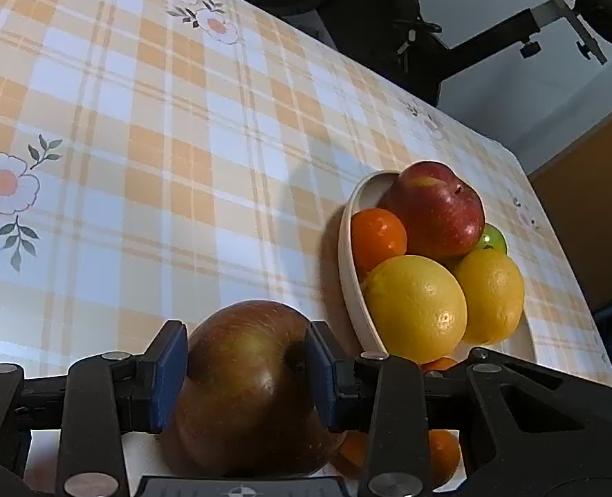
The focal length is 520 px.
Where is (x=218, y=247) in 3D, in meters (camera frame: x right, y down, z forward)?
(-0.042, 0.000, 0.245)

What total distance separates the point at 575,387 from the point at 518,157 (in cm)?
138.9

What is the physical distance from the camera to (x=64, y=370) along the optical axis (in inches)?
6.49

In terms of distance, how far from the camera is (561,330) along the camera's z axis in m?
0.496

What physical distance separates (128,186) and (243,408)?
0.129 m

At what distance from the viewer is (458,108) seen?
147.9 cm

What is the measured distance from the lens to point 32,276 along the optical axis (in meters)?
0.173

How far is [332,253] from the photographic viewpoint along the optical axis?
0.991 feet

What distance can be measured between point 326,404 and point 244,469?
47mm

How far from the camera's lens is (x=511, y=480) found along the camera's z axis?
64 mm

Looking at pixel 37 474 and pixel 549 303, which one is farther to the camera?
pixel 549 303

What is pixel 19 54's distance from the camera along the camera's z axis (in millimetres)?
216

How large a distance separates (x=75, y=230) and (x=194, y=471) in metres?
0.107

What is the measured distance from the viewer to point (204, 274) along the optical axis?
0.231 metres

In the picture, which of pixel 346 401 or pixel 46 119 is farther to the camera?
pixel 46 119

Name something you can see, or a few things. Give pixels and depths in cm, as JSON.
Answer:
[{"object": "white fruit bowl", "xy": [351, 269], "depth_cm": 26.3}, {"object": "brown apple", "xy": [254, 394], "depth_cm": 14.2}]

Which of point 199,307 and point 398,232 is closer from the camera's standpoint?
point 199,307

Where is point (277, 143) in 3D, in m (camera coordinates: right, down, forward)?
(-0.018, -0.067, 0.324)
